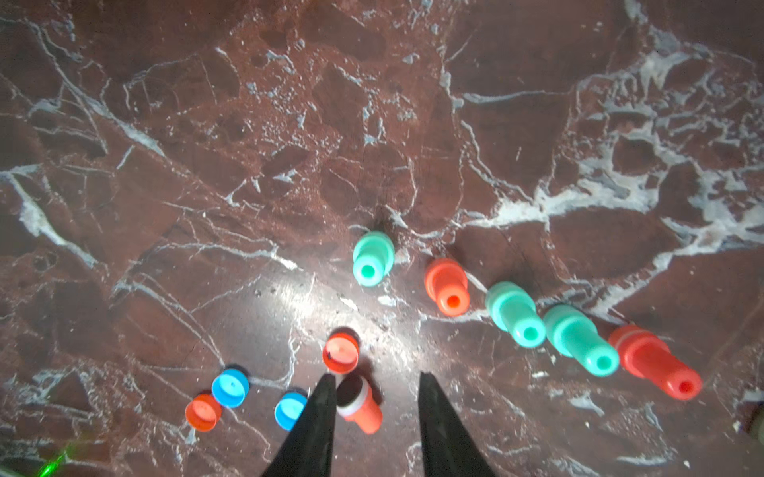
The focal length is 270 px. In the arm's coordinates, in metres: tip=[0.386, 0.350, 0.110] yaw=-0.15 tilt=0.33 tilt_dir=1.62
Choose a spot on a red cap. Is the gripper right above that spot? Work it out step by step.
Red cap: at (444, 275)
Where the gripper would land: (386, 291)
Offset right in the image ≈ 0.034 m
Offset up in the image ≈ 0.019 m
Image right, in the arm's axes = (cos(yaw), sin(yaw)) = (cos(-0.15), sin(-0.15)) = (0.989, -0.149)
Image up, in the arm's axes = (-sin(yaw), cos(yaw)) = (0.149, 0.989)
Move = offset right × image right + offset up × image up = 0.034 × (0.989, -0.149) + 0.019 × (0.149, 0.989) = (0.036, 0.014) m
Goal = tip + move = (0.386, 0.350) + (0.036, 0.014) = (0.422, 0.364) m
Distance to move = √(0.036² + 0.014²) = 0.039 m
Lined up (within 0.02 m)? 0.039 ≥ 0.02, so no
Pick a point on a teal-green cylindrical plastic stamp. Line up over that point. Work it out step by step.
Teal-green cylindrical plastic stamp: at (510, 303)
Where the gripper would land: (386, 291)
Offset right in the image ≈ 0.075 m
Offset up in the image ≈ 0.004 m
Image right, in the arm's axes = (cos(yaw), sin(yaw)) = (cos(-0.15), sin(-0.15)) = (0.989, -0.149)
Image up, in the arm's axes = (-sin(yaw), cos(yaw)) = (0.149, 0.989)
Move = offset right × image right + offset up × image up = 0.075 × (0.989, -0.149) + 0.004 × (0.149, 0.989) = (0.075, -0.007) m
Goal = tip + move = (0.386, 0.350) + (0.075, -0.007) = (0.461, 0.343) m
Distance to move = √(0.075² + (-0.007)²) = 0.075 m
Lined up already (within 0.02 m)? 0.075 ≥ 0.02, so no
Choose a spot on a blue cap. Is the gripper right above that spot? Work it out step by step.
Blue cap: at (229, 384)
Where the gripper would land: (386, 291)
Offset right in the image ≈ -0.125 m
Offset up in the image ≈ -0.079 m
Image right, in the arm's axes = (cos(yaw), sin(yaw)) = (cos(-0.15), sin(-0.15)) = (0.989, -0.149)
Image up, in the arm's axes = (-sin(yaw), cos(yaw)) = (0.149, 0.989)
Move = offset right × image right + offset up × image up = -0.125 × (0.989, -0.149) + (-0.079) × (0.149, 0.989) = (-0.135, -0.060) m
Goal = tip + move = (0.386, 0.350) + (-0.135, -0.060) = (0.251, 0.290) m
Distance to move = √((-0.135)² + (-0.060)²) = 0.148 m
Lined up (within 0.02 m)? 0.148 ≥ 0.02, so no
